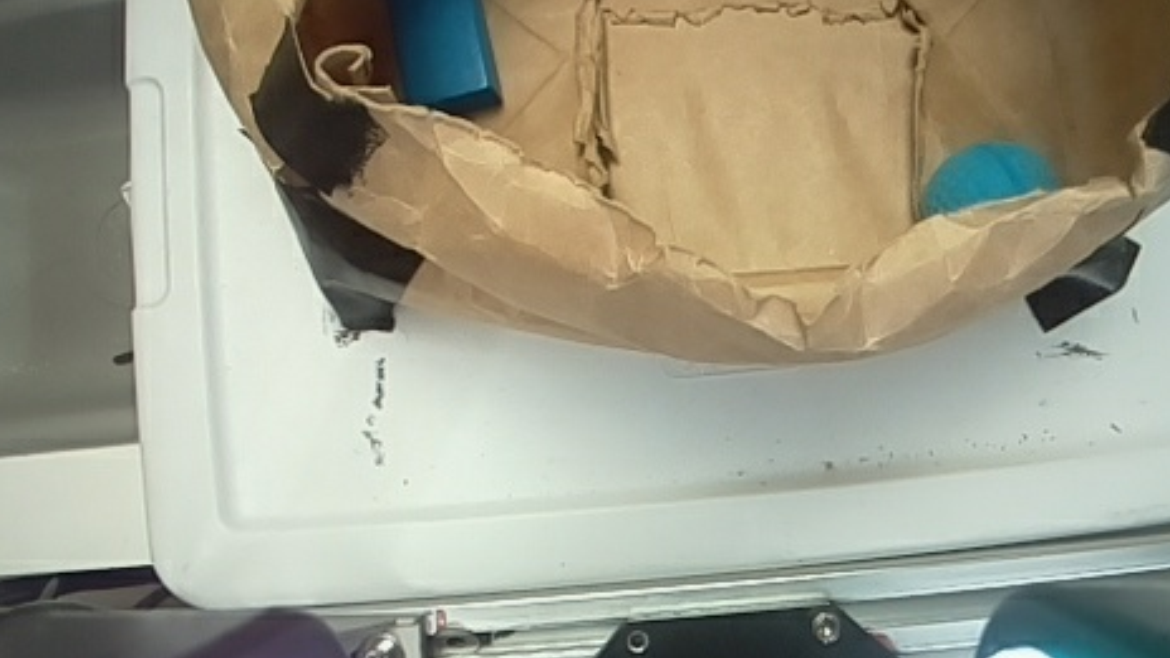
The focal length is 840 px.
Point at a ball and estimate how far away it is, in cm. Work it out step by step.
Position in the image: (989, 177)
Edges: (926, 187), (1044, 161)
Apparent size = sqrt((1044 - 926)^2 + (187 - 161)^2) = 121 px
Actual size: about 3.5 cm
Depth = focal length * actual size / apparent size = 840 * 3.5 / 121 = 24.3 cm
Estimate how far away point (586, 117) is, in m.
0.273
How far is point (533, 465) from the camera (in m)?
0.278
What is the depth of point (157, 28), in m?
0.298
